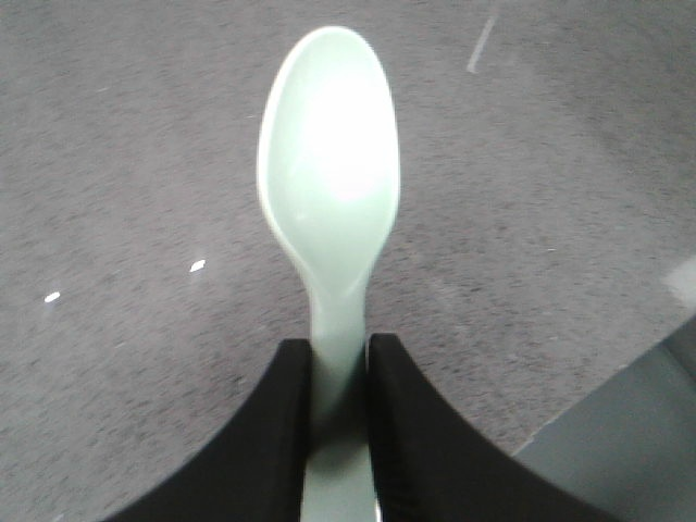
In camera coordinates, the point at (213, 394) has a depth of 15.7 inches.
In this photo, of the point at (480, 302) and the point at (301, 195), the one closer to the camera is the point at (301, 195).
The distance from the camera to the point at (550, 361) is 16.9 inches.
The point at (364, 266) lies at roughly 4.7 inches from the camera.
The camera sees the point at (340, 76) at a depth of 4.7 inches.
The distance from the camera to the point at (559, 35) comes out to 22.9 inches.
